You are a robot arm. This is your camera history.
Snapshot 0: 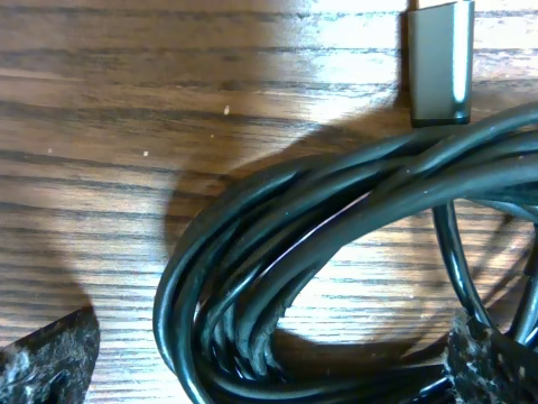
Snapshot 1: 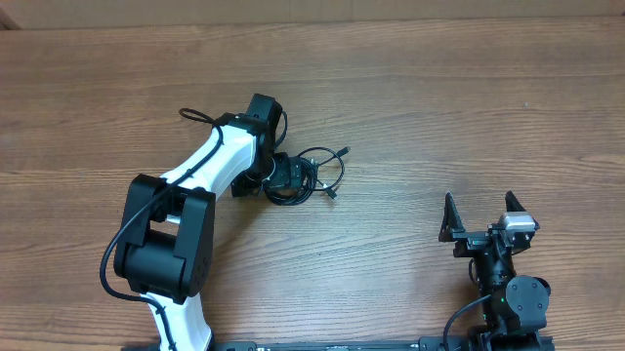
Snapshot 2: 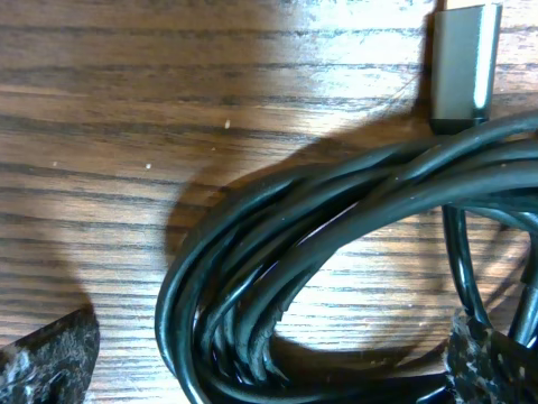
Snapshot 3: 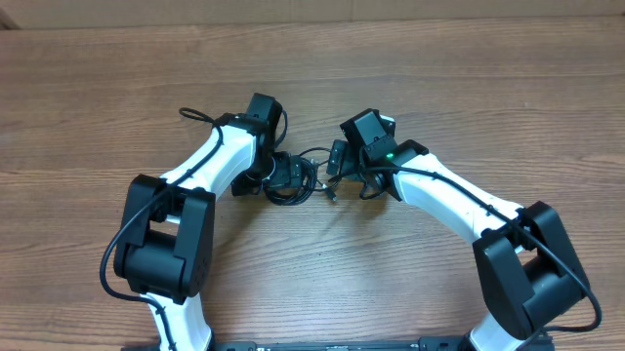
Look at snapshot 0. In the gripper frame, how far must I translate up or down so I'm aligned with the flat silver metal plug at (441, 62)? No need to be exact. Up: 0.07 m
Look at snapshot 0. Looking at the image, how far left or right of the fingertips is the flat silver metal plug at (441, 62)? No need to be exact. Right: 0.03 m
